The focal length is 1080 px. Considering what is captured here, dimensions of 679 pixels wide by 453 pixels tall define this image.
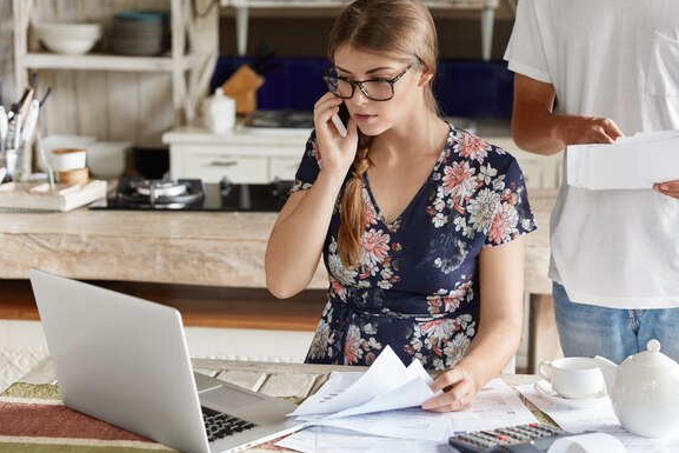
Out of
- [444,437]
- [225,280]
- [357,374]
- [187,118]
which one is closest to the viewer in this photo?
[444,437]

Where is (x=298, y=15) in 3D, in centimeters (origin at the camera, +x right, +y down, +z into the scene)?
(-19, -99, 511)

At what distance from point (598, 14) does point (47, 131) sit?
356 centimetres

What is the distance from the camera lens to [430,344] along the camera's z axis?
6.66ft

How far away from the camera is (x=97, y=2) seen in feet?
16.4

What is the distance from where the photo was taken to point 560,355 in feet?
9.81

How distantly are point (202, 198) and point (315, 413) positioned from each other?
176 cm

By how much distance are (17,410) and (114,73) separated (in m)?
3.54

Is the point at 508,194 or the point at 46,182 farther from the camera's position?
the point at 46,182

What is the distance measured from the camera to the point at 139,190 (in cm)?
328

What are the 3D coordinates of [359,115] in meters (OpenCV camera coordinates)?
(0.04, -0.20, 1.92)

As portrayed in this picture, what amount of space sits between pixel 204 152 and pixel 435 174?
105 inches

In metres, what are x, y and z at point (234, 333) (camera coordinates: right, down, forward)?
(-0.28, 0.28, 2.86)

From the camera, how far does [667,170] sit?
193cm

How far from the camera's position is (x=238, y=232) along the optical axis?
2.91 meters

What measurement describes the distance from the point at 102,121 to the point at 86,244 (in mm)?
2348

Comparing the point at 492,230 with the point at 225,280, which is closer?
the point at 492,230

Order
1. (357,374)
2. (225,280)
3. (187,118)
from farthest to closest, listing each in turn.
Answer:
(187,118), (225,280), (357,374)

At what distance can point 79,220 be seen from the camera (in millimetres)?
3032

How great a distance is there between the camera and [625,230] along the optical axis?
2.10 m

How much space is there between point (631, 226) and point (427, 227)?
16.1 inches

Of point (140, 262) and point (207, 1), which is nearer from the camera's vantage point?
point (140, 262)

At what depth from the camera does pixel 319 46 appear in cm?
514
